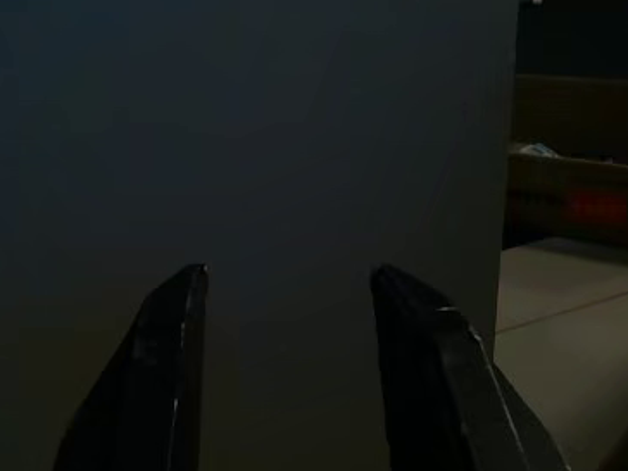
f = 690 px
Distance of the point at 463,380 from camera < 3 cm? Answer: No.
Estimate the distance from the camera to the point at 42,0. In centimeters, please. Answer: 40.0 cm.
I want to know how far the point at 150,80 is from the camera. In centimeters, please. Answer: The depth is 44.9 cm.
Let me know the depth of the point at 188,202. In centimeters, please. Answer: About 51.3 cm.
the depth at the point at 9,116? In centimeters, please. Answer: It's 43.5 cm away.
In this picture, how far from the camera is the point at 485,433? In centimeters, please. Answer: It's about 7.4 cm away.
distance from camera to the point at 7,23? In centimeters, please. Answer: That's 40.2 cm.
